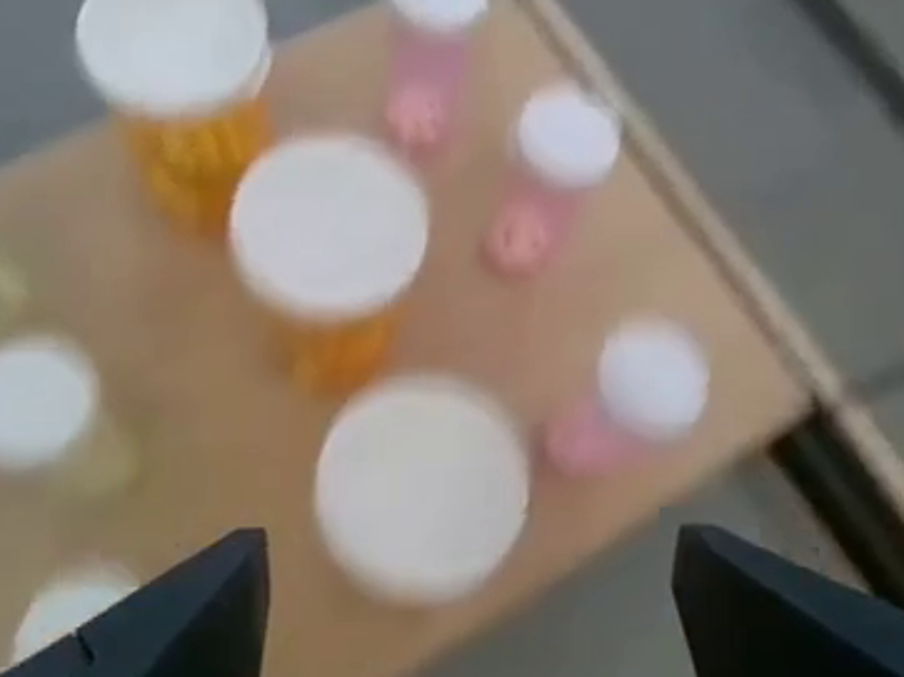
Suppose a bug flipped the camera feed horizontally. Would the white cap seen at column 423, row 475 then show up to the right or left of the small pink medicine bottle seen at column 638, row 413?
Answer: right
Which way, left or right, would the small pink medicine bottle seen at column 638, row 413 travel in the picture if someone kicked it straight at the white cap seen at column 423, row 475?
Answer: left
